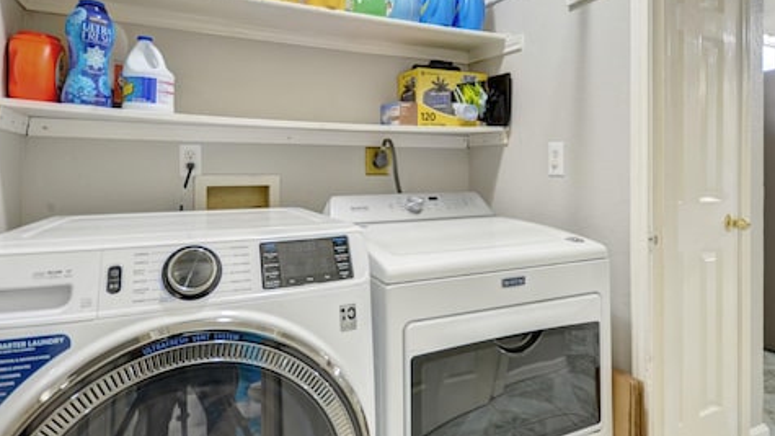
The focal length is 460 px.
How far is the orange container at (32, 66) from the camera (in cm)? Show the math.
Edge pixels: (35, 31), (35, 101)
Actual span ≈ 18.2 cm
Span in pixels = 101 - 31 = 70 px
Depth = focal length × actual span / span in pixels = 460 × 18.2 / 70 = 119.6 cm
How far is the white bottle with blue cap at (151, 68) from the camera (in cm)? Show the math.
Edge pixels: (147, 35), (147, 110)
Actual span ≈ 21.2 cm
Span in pixels = 110 - 35 = 75 px
Depth = focal length × actual span / span in pixels = 460 × 21.2 / 75 = 130.0 cm
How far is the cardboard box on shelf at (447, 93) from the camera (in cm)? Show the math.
Edge pixels: (397, 95), (487, 97)
Actual span ≈ 34.5 cm
Span in pixels = √((487 - 397)² + (97 - 95)²) = 90 px
Depth = focal length × actual span / span in pixels = 460 × 34.5 / 90 = 176.3 cm
